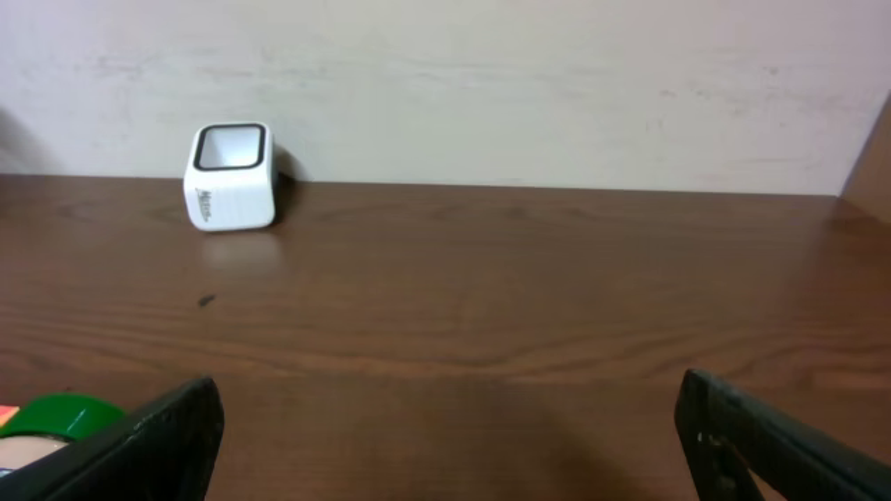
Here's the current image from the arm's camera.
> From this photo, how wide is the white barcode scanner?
Around 89 mm.
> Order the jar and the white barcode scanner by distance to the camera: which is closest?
The jar.
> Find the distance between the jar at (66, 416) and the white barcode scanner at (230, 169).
Around 317 mm.
